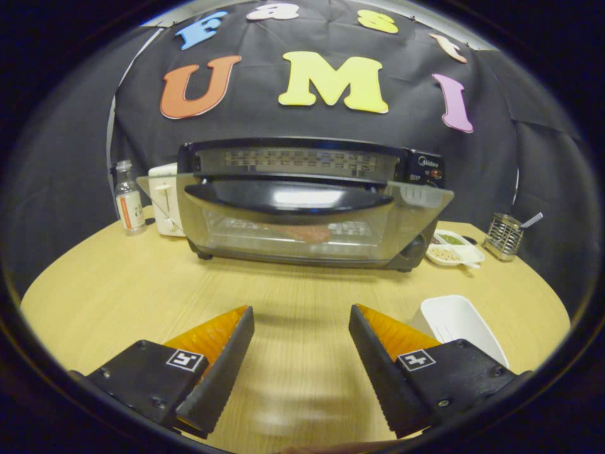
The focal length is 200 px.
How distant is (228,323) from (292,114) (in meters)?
0.626

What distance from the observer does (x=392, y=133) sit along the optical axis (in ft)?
1.770

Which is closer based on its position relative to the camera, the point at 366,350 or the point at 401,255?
the point at 366,350

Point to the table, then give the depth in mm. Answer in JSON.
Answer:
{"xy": [298, 302], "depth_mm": 223}

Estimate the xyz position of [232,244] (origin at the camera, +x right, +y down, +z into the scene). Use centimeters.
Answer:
(-9.7, 2.7, 26.9)

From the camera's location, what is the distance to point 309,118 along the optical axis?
53.6 cm

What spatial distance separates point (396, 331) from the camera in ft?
0.316

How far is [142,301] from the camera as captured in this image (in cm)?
18.0

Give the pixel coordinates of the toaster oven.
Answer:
[307, 202]

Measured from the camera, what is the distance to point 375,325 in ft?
0.357

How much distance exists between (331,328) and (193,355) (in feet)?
0.514

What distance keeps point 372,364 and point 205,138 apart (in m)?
0.718

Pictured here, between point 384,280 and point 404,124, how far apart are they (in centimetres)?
58.1

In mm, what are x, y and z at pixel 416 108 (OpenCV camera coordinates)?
(387, -470, 490)

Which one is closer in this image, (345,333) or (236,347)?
(236,347)

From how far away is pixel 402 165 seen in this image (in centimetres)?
21.0

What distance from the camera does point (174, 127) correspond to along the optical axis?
0.515 m

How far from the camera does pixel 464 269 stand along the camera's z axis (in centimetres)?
28.7

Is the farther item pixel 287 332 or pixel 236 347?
pixel 287 332
